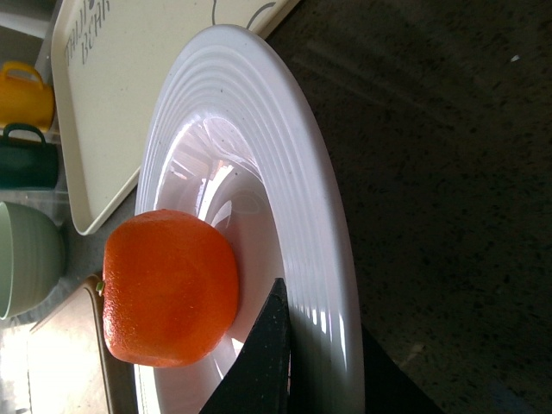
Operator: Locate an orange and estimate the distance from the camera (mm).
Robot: (169,288), 141 millimetres
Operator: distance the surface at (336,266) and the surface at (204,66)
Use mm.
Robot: 98 millimetres
